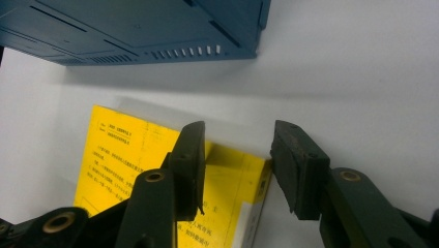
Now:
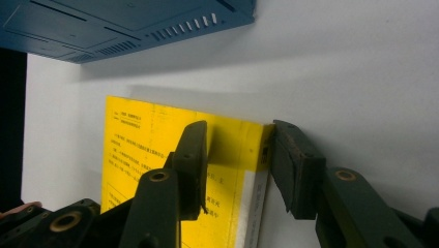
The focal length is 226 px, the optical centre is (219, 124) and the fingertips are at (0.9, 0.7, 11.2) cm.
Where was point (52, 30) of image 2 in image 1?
[44, 33]
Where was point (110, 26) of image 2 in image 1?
[110, 39]
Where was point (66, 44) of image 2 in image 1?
[56, 48]
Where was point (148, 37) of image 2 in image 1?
[147, 55]
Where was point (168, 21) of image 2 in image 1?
[171, 44]
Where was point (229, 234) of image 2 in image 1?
out of view
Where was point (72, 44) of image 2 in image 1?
[64, 49]
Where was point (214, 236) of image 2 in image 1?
out of view
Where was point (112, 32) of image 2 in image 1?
[110, 45]
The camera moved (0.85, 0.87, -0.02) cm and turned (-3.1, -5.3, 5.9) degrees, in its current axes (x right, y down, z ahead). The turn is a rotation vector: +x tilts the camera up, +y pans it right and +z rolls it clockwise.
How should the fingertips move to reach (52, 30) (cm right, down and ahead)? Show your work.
Same point in image 1: (44, 33)
Lens distortion: small
With the camera's turn undone = (44, 33) rotated by (3.1, 5.3, -5.9) degrees = (64, 42)
Parallax in x = 64 - 52 = 12 px
Pixels from centre = 64 - 219 = -155 px
Depth = (focal length * move right - pixels from centre * move ahead) / parallax = (226 * 0.85 - (-155) * (-0.02)) / 12 = (192.1 - 3.1) / 12 = 189 / 12 = 15.8 cm
Right of the camera ≈ -11.8 cm
Down from the camera ≈ -6.7 cm
From the fingertips = (right, down, depth) - fingertips = (-11.8, -6.7, 15.8) - (0.9, 0.7, 11.2) = (-12.7, -7.4, 4.6) cm
Between the fingers? no
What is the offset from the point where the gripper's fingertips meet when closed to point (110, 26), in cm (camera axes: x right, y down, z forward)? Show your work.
Same point in image 1: (110, 39)
Lens distortion: small
With the camera's turn undone = (110, 39) rotated by (3.1, 5.3, -5.9) degrees = (124, 39)
Parallax in x = 124 - 110 = 14 px
Pixels from centre = 124 - 219 = -95 px
Depth = (focal length * move right - pixels from centre * move ahead) / parallax = (226 * 0.85 - (-95) * (-0.02)) / 14 = (192.1 - 1.9) / 14 = 190.2 / 14 = 13.6 cm
Right of the camera = (x - centre x) * depth / focal length = (110 - 219) * 13.6 / 226 = -6.6 cm
Down from the camera = (y - centre y) * depth / focal length = (26 - 124) * 13.6 / 226 = -5.9 cm
From the fingertips = (right, down, depth) - fingertips = (-6.6, -5.9, 13.6) - (0.9, 0.7, 11.2) = (-7.5, -6.6, 2.4) cm
Between the fingers? no
